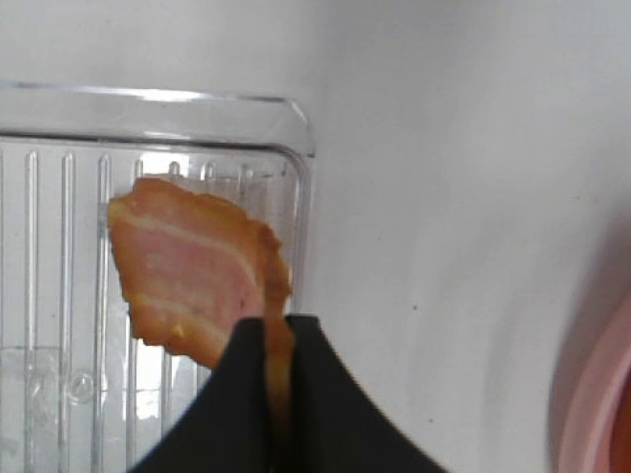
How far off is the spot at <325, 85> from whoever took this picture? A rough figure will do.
Approximately 20 cm.

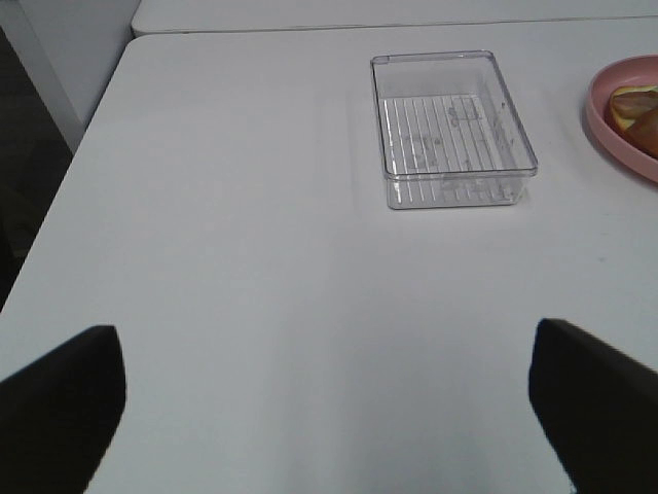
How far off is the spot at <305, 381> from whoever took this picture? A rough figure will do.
Approximately 37 cm.

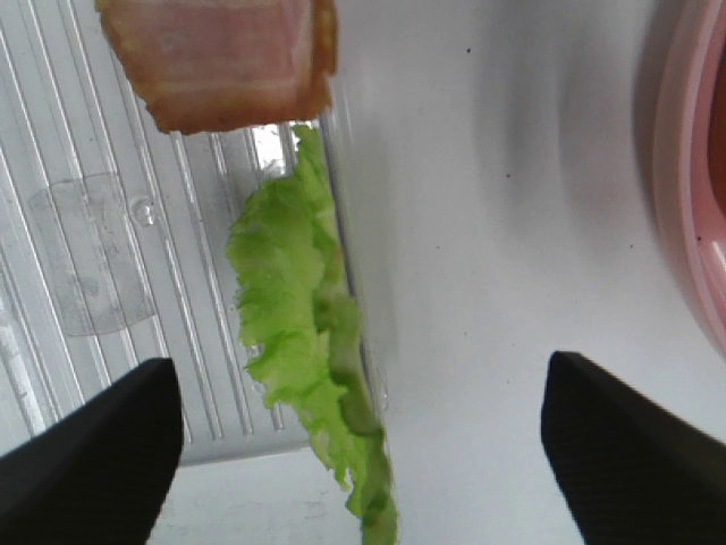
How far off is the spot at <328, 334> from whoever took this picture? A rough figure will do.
Approximately 10 cm.

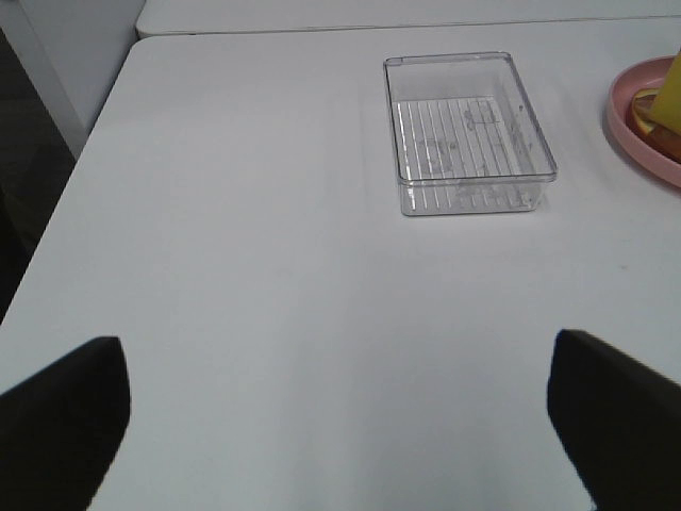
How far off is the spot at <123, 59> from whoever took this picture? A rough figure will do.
Approximately 68 cm.

